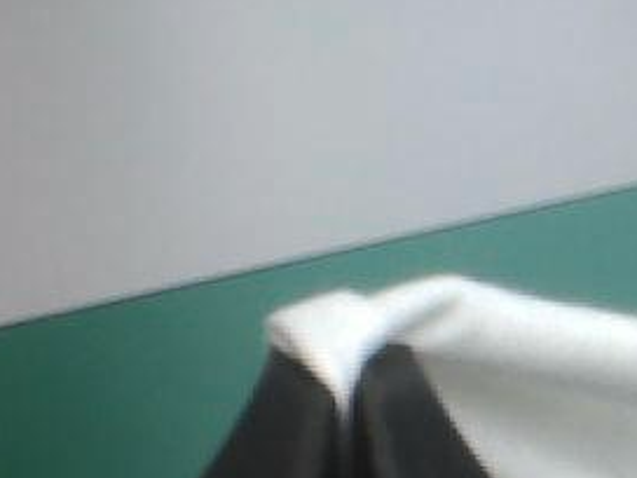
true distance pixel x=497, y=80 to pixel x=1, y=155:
0.7 m
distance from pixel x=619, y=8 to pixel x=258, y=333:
1.3 m
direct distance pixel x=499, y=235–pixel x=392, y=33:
1.1 m
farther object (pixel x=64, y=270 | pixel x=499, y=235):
Pixel x=64, y=270
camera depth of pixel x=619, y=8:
1.8 m
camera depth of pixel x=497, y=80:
1.7 m
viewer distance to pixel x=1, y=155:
1.7 m
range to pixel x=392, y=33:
1.8 m
